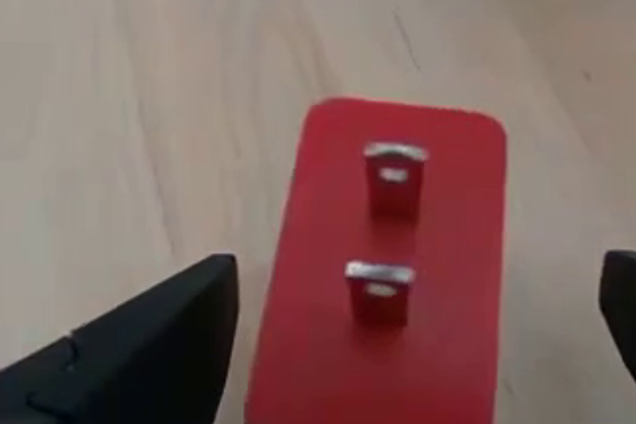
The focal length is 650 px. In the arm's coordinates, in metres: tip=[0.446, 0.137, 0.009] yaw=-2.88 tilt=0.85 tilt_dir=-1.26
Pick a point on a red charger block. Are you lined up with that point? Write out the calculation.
Red charger block: at (377, 347)
Spot straight below the gripper: (432, 285)
Offset right in the picture ≈ -0.008 m
Offset up in the picture ≈ -0.018 m
Picture right, in the arm's axes = (cos(yaw), sin(yaw)) = (cos(-2.88), sin(-2.88)) = (-0.966, -0.259)
Picture up, in the arm's axes = (-sin(yaw), cos(yaw)) = (0.259, -0.966)
Move = offset right · picture right + offset up · picture up = -0.008 · (-0.966, -0.259) + (-0.018) · (0.259, -0.966) = (0.003, 0.019) m
New position = tip + move = (0.446, 0.137) + (0.003, 0.019) = (0.449, 0.156) m
Length of the move = √(0.003² + 0.019²) = 0.019 m
Lined up (within 0.02 m)? 0.019 < 0.02, so yes
